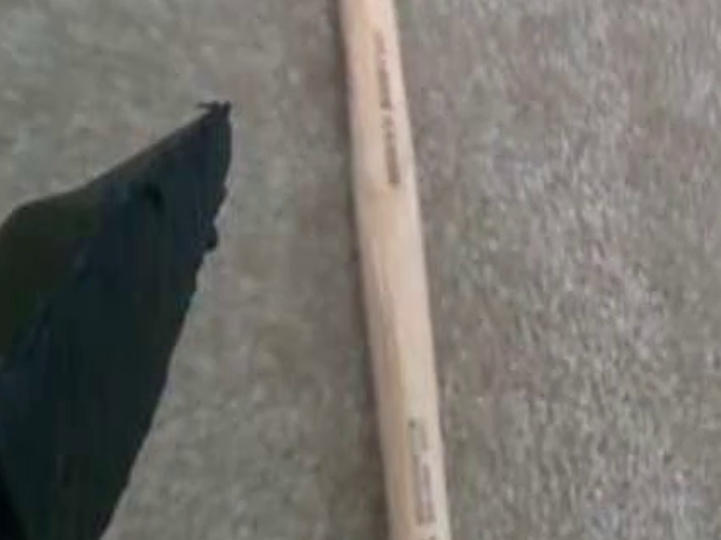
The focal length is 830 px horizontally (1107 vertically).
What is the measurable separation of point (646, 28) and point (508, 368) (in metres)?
0.124

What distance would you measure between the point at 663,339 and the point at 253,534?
5.25 inches

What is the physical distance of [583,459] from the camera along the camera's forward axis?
0.238 meters

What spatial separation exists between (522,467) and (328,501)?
2.14 inches

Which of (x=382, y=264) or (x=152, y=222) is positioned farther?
(x=382, y=264)

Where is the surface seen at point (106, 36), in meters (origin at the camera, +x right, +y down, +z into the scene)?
(-0.070, -0.049, 0.242)

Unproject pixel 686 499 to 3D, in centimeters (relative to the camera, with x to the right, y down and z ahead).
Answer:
(9.8, 5.3, 24.5)

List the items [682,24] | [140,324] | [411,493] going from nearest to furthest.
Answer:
[140,324] → [411,493] → [682,24]

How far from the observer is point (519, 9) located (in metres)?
0.280

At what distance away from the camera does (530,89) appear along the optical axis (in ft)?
0.885

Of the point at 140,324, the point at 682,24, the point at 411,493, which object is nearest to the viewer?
the point at 140,324

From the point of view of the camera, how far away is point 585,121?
10.75 inches

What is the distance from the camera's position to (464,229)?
0.248 metres

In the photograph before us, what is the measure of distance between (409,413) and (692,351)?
10.5cm

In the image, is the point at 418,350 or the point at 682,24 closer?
the point at 418,350

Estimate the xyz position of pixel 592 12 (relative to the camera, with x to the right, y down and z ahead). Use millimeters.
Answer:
(84, -70, 290)

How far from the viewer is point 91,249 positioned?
0.301ft

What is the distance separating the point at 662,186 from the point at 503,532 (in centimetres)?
11.0

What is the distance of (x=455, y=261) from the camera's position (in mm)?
244

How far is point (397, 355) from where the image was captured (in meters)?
0.219

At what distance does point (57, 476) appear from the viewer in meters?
0.087
